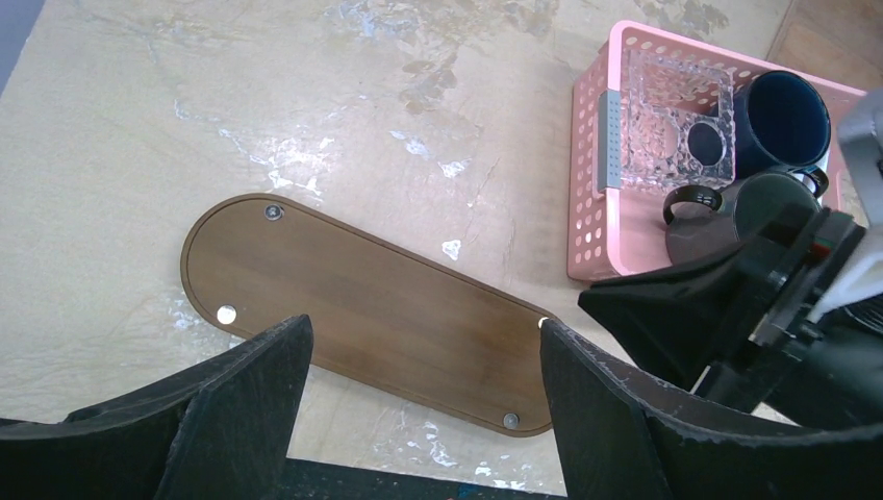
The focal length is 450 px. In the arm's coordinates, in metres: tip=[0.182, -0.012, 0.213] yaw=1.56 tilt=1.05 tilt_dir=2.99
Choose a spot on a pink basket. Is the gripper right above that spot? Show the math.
Pink basket: pixel (614, 224)
Spot straight below the gripper: (373, 332)
Error right in the picture ~ 0.164 m
Error up in the picture ~ 0.078 m
Picture right, in the arm's axes = (cos(yaw), sin(yaw)) = (cos(1.56), sin(1.56)) = (0.011, 1.000)
Picture up, in the arm's axes = (-sin(yaw), cos(yaw)) = (-1.000, 0.011)
Move = error right * picture right + error up * picture up = 0.164 * (0.011, 1.000) + 0.078 * (-1.000, 0.011) = (-0.076, 0.165) m
New position = tip + move = (0.182, -0.012) + (-0.076, 0.165) = (0.106, 0.153) m
Distance to move = sqrt((-0.076)**2 + 0.165**2) = 0.182 m
Lined up (within 0.02 m)? 0.182 >= 0.02, so no
